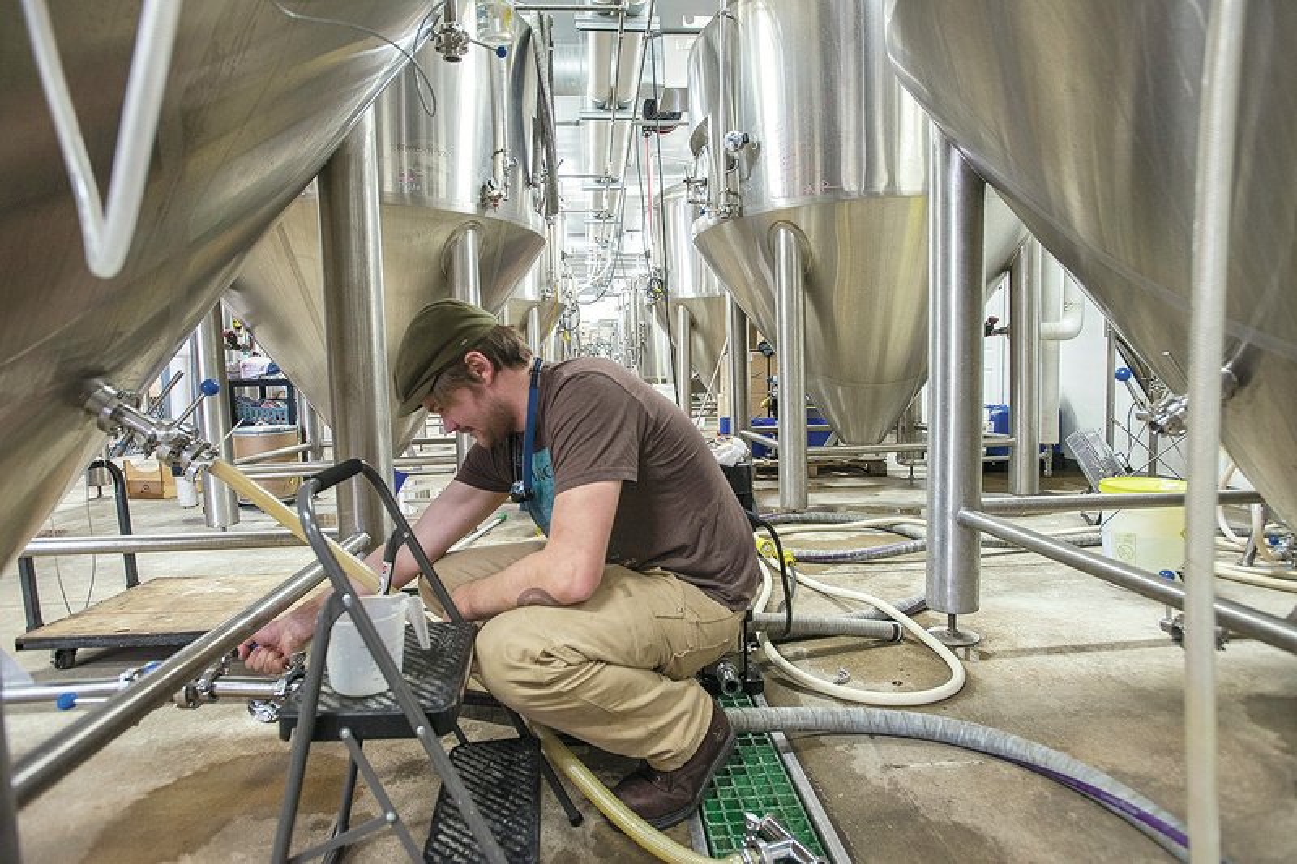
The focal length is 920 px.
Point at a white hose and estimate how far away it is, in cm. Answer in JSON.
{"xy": [860, 691], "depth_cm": 244.4}
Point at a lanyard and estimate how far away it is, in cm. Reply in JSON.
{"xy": [529, 438], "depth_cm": 226.4}
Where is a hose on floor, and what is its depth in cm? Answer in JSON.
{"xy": [981, 744], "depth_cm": 216.7}
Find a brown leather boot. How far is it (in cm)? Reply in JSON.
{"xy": [681, 782], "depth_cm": 202.2}
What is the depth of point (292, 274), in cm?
364.7
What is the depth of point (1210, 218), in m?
1.017
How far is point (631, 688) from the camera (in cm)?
201.4
